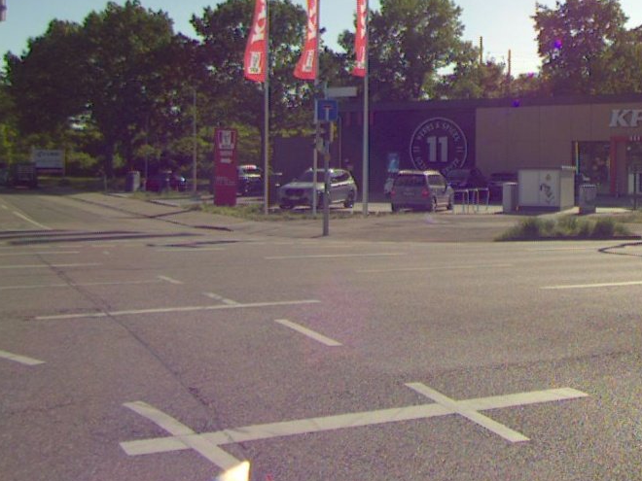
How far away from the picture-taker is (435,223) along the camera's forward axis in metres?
28.6

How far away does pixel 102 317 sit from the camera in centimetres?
959

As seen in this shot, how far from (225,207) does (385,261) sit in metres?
24.2

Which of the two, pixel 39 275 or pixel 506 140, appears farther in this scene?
pixel 506 140

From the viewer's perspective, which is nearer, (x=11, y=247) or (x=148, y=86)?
(x=11, y=247)

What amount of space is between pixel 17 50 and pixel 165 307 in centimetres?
7802

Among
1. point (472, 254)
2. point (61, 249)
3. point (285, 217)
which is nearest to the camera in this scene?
point (472, 254)

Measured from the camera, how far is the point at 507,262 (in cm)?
1529

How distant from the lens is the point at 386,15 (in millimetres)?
78601

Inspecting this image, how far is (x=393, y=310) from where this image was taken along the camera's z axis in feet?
31.4

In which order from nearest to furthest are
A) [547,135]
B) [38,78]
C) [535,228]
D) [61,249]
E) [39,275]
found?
[39,275] → [61,249] → [535,228] → [547,135] → [38,78]

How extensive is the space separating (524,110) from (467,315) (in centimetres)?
4509

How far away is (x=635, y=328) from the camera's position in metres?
8.28

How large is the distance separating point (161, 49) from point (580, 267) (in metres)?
70.7

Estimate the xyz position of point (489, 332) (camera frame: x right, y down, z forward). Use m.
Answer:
(1.44, 0.75, 8.10)

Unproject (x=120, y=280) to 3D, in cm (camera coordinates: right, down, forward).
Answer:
(-259, 48, 1333)

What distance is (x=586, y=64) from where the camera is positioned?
243ft

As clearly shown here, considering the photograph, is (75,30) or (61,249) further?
(75,30)

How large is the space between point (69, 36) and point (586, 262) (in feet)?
236

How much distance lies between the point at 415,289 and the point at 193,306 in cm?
268

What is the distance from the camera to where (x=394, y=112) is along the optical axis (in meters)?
56.2

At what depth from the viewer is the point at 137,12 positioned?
81243 mm

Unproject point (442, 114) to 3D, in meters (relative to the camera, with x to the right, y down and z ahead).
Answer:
(7.02, -7.04, 54.81)
